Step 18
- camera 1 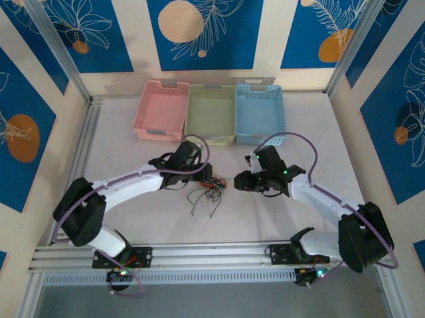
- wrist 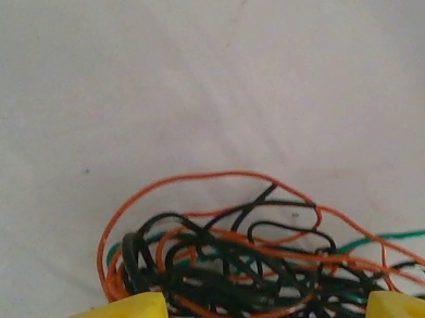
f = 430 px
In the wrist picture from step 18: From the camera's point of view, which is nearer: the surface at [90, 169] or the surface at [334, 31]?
The surface at [90, 169]
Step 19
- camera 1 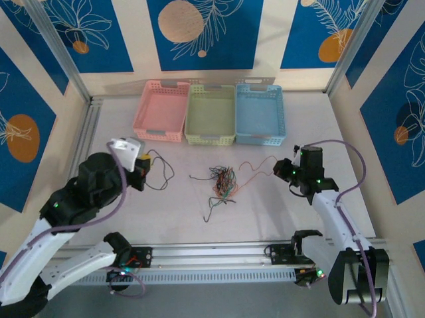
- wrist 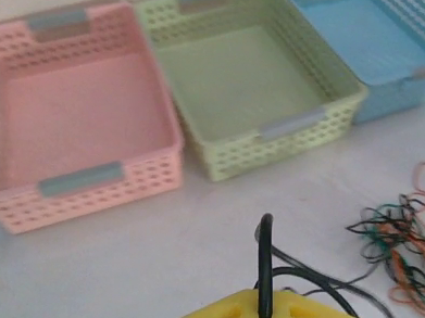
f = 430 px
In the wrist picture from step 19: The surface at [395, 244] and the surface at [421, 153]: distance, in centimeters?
Approx. 15.3 cm
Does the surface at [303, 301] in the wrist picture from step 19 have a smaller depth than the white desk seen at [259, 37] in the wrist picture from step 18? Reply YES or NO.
YES
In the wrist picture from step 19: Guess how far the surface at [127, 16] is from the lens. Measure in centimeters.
Approx. 62.0 cm
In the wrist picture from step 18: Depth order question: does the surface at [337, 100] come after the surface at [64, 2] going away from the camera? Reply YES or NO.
YES
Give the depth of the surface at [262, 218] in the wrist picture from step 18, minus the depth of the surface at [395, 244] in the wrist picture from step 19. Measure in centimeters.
-23.8 cm
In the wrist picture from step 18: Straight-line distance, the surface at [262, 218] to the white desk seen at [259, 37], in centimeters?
Approx. 8.2 cm
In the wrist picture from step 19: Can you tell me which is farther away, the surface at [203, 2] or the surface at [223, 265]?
The surface at [203, 2]
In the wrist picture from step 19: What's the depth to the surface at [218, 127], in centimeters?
Approx. 56.1 cm
